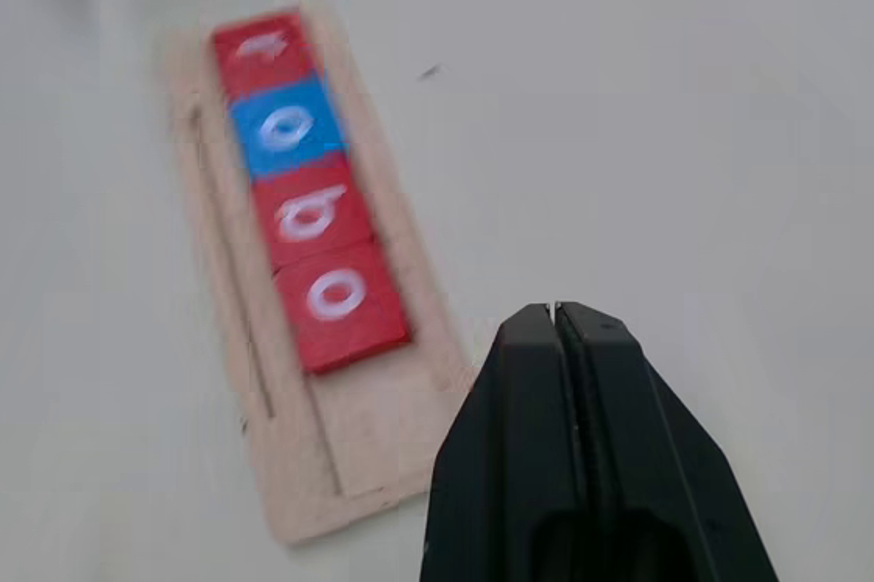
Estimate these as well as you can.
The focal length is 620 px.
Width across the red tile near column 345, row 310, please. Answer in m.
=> 0.032 meters
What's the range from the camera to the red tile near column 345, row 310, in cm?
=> 18.2 centimeters
